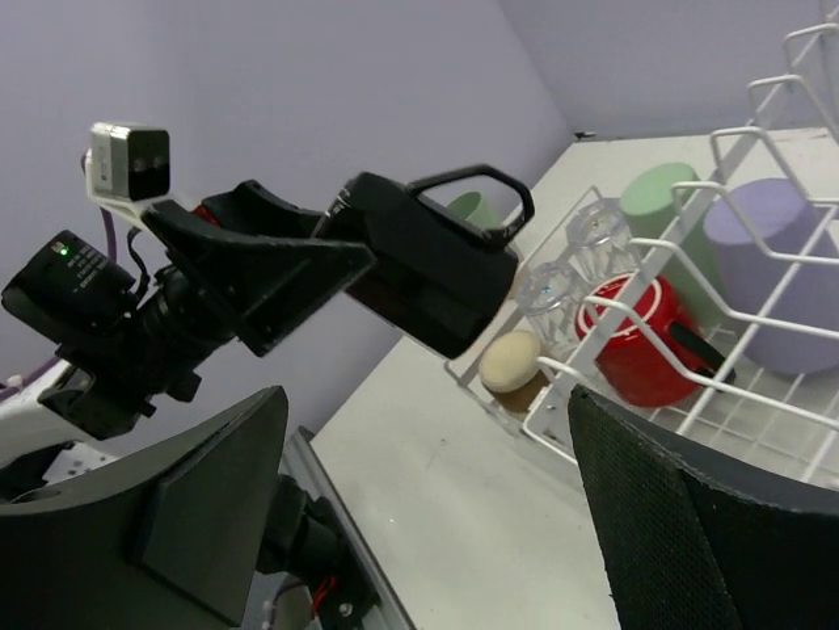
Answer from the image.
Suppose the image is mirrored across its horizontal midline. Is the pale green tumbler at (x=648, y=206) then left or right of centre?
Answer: right
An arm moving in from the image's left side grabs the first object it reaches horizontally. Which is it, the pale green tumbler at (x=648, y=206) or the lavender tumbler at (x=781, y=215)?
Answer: the pale green tumbler
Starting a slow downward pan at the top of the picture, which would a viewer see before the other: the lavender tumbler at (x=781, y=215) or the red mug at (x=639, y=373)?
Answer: the lavender tumbler
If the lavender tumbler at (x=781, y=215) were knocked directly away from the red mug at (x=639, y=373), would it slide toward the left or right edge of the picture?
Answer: right
